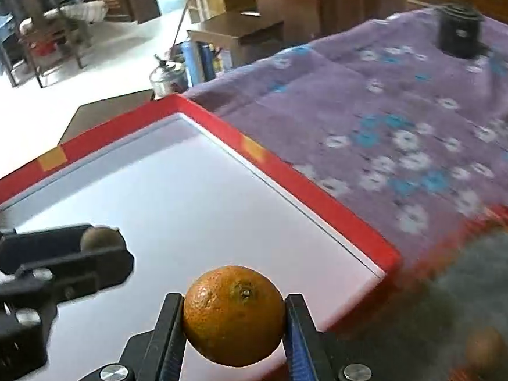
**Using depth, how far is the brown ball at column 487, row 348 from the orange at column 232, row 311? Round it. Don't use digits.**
thirteen centimetres

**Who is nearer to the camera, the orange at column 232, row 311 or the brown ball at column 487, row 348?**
the orange

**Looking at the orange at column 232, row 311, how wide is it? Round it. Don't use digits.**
three centimetres

